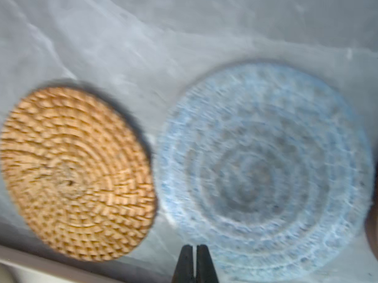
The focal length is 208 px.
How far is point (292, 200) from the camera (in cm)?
10.1
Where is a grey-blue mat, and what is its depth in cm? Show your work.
Location: (261, 176)
Endpoints: (181, 97), (349, 242)
Span in the image = sqrt((349 - 181)^2 + (242 - 97)^2) = 222 px
Real span: about 10.8 cm
Depth = focal length * real span / span in the image = 208 * 10.8 / 222 = 10.1 cm
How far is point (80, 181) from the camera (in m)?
0.13
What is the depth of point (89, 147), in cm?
11.8
